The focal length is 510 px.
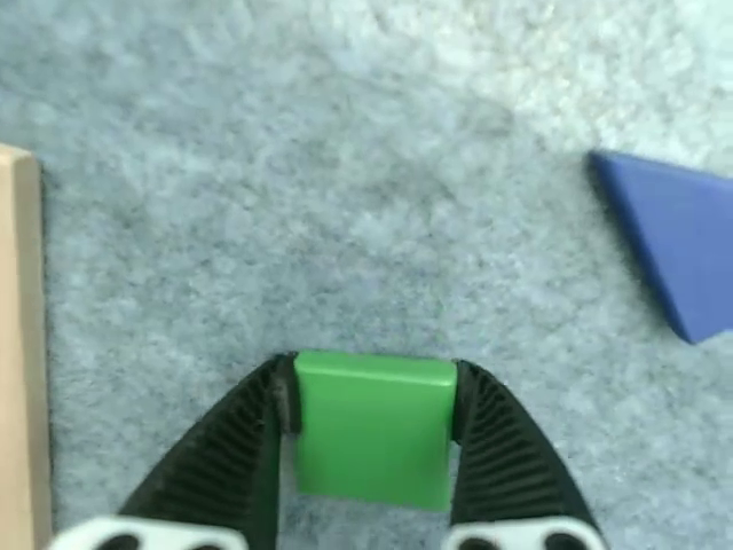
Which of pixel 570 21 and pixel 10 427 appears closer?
pixel 570 21

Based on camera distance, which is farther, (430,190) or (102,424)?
(102,424)

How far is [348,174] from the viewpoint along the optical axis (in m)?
0.104

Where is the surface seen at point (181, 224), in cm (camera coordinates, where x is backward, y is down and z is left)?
(-10.8, -1.1, 4.1)

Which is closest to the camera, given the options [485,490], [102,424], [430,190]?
[485,490]

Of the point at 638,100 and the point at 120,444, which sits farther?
the point at 120,444

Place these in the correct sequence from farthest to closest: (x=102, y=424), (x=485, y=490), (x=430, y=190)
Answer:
(x=102, y=424), (x=430, y=190), (x=485, y=490)

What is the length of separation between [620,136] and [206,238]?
8.6cm

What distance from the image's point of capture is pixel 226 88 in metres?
0.099

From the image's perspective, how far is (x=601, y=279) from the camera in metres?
0.113

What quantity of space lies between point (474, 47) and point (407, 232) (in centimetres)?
3.7

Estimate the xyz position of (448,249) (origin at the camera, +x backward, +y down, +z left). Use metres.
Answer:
(-0.110, -0.006, -0.015)

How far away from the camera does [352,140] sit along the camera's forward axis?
0.102 meters

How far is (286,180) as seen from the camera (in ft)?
0.344

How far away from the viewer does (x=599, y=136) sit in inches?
4.02

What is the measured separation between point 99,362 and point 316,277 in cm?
5.6

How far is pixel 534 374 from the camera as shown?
0.122m

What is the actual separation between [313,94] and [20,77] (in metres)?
0.056

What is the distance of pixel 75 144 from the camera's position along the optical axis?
10.2 centimetres

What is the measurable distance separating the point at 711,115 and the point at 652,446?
0.079 meters

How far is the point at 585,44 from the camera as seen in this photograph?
0.316ft

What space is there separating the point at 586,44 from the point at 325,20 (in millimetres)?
48

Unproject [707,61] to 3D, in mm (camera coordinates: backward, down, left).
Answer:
(-97, -40, -62)
